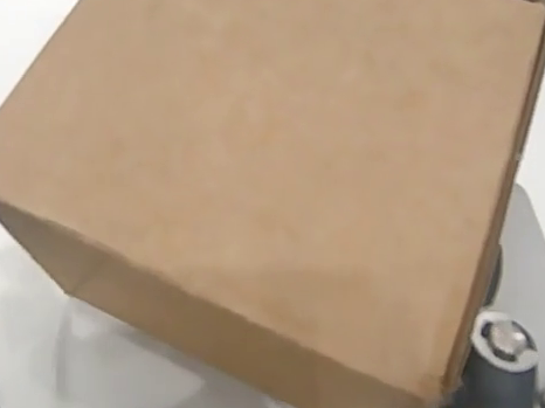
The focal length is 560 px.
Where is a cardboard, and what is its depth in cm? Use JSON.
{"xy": [263, 149], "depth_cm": 9.5}
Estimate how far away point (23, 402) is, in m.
0.153
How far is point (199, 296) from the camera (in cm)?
8.7
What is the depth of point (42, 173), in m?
0.094
